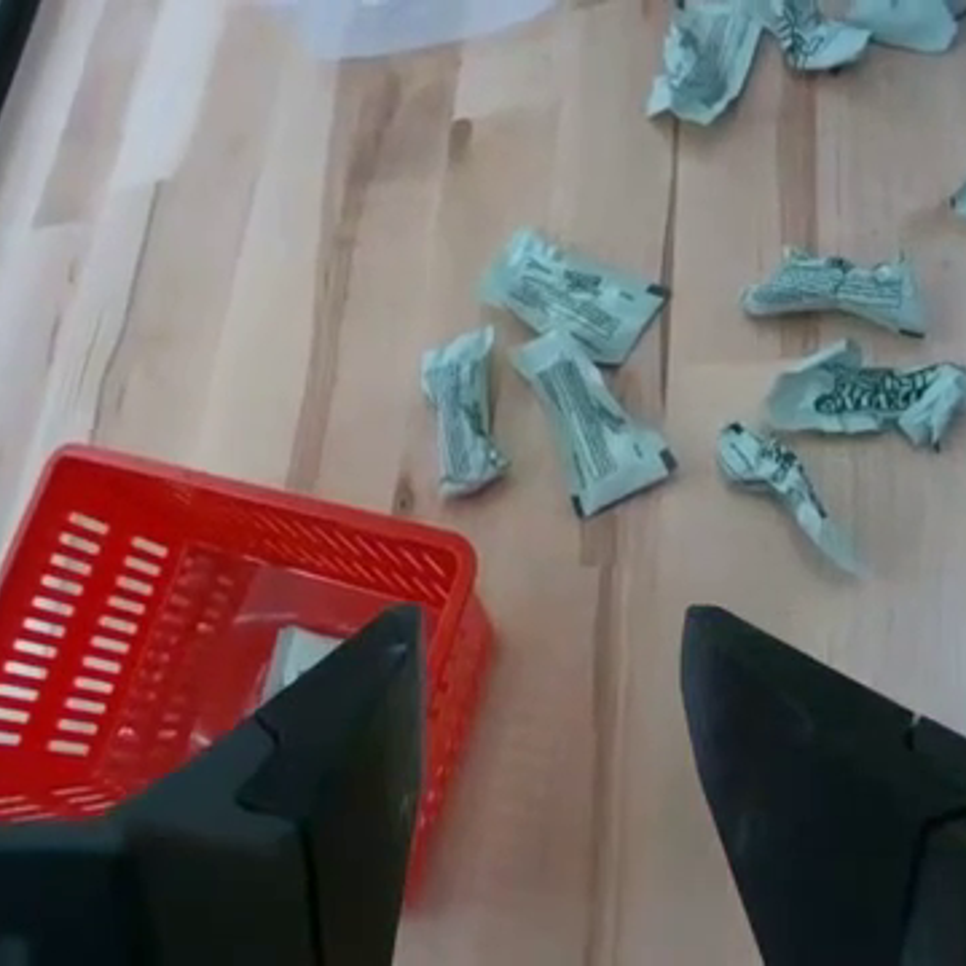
The lateral move that lines the hand up with the basket located at (189, 661) is 10.7 cm left.
In the gripper's forward direction, the gap from the tips to the basket located at (189, 661) measures 15.7 cm.
